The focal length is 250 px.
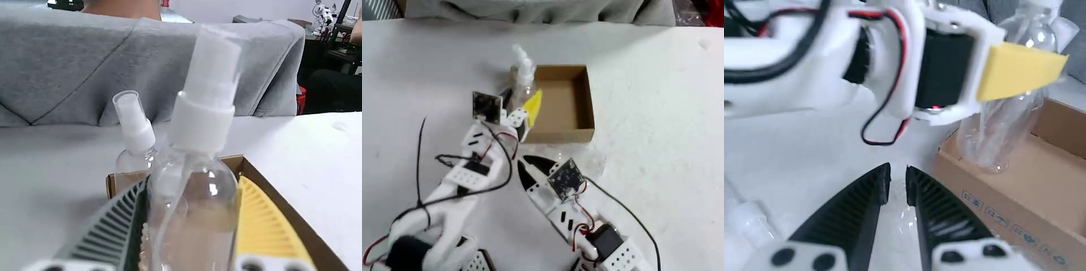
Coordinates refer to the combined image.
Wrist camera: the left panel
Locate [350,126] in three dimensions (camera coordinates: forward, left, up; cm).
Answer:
(53.7, -35.5, 1.9)

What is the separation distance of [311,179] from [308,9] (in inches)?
98.71

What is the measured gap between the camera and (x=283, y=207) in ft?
0.824

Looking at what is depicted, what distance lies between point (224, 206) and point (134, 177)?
0.362 ft

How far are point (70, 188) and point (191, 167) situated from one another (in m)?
0.251

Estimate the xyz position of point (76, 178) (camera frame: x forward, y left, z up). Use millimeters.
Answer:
(324, 133, -54)

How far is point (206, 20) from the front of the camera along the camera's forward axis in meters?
2.178

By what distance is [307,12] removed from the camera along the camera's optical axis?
234.6 centimetres

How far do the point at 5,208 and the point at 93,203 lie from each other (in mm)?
90

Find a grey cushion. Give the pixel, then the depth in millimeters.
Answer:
(85, 67), 293 millimeters

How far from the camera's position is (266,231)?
0.300 ft

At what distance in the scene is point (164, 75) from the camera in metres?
0.318

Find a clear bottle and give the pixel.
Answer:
(195, 198)

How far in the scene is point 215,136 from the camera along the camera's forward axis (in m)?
0.101

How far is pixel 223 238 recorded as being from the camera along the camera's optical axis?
0.103 metres

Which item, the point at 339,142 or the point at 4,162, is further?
the point at 339,142

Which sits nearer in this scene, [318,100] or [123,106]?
[123,106]

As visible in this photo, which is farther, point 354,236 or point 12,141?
point 12,141

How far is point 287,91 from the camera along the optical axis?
436 mm
